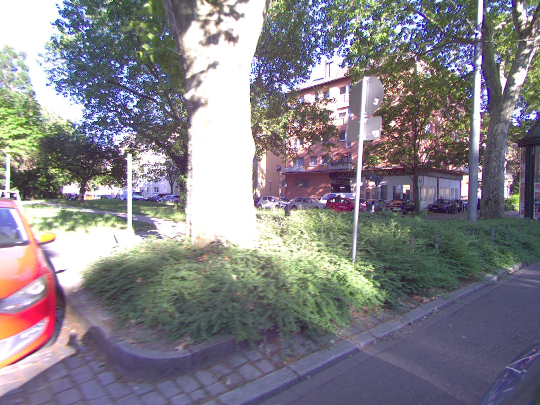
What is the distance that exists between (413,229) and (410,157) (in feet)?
90.2

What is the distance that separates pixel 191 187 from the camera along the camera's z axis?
516 centimetres

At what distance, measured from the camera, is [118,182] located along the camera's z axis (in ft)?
126

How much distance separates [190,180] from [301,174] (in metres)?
43.2

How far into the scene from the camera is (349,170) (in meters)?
42.6

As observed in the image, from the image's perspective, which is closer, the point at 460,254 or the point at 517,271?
the point at 460,254

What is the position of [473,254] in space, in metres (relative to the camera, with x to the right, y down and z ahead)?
(4.05, 1.01, 7.08)

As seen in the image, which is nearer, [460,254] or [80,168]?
[460,254]

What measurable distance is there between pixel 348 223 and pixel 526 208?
1488 cm

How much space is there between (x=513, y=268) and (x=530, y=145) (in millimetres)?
12387

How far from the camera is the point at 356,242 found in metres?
5.31

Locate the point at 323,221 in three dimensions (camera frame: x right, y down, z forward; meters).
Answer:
(1.14, 0.39, 7.43)

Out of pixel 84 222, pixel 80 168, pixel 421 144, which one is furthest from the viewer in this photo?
pixel 80 168

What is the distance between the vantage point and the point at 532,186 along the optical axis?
669 inches

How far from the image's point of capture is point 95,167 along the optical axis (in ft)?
110

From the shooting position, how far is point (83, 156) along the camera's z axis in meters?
32.7

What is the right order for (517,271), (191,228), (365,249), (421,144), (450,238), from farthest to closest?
(421,144)
(517,271)
(450,238)
(365,249)
(191,228)

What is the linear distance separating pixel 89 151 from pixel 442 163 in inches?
1520

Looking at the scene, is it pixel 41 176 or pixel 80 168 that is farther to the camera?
pixel 41 176

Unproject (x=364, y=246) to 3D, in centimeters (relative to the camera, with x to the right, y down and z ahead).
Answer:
(163, 73, 598)

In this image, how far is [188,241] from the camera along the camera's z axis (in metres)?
4.90

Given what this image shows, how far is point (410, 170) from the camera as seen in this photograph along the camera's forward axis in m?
32.1

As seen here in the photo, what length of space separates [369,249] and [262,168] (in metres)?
49.2
